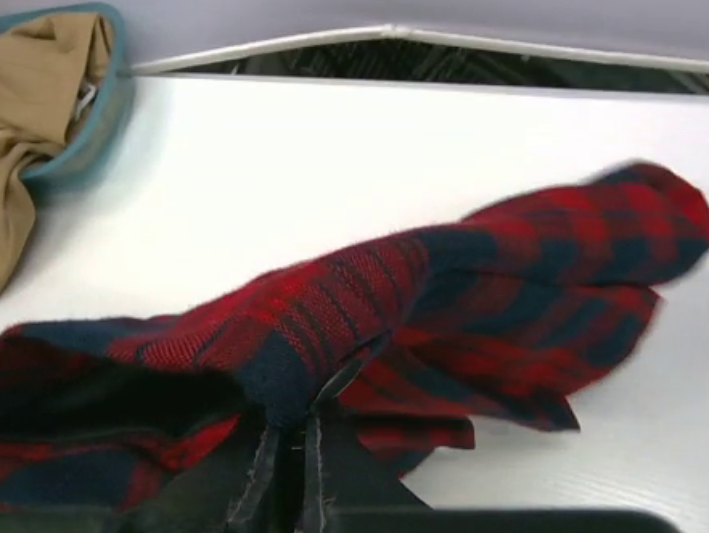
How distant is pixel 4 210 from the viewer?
65.0 cm

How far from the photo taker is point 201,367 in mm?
118

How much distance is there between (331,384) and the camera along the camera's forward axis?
13.4cm

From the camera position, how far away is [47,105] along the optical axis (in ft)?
2.407

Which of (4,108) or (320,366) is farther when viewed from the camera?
(4,108)

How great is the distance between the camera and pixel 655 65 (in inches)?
24.56

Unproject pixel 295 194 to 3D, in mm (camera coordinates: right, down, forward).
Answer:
(-62, -74, 661)

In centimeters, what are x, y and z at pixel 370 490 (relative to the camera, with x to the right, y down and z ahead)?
(0.2, 3.0, 8.2)

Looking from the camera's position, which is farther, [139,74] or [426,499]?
[139,74]

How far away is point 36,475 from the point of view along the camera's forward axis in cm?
16.7

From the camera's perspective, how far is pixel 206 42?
791 millimetres

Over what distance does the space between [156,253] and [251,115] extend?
0.617ft

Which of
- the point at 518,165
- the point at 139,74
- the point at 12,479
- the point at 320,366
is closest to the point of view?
the point at 320,366

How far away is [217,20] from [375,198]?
30.9cm

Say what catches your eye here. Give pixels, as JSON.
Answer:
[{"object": "fabric", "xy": [418, 303]}]

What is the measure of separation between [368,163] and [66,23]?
0.410m

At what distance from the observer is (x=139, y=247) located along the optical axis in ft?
2.250

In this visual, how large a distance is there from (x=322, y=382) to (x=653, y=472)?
1.420 ft
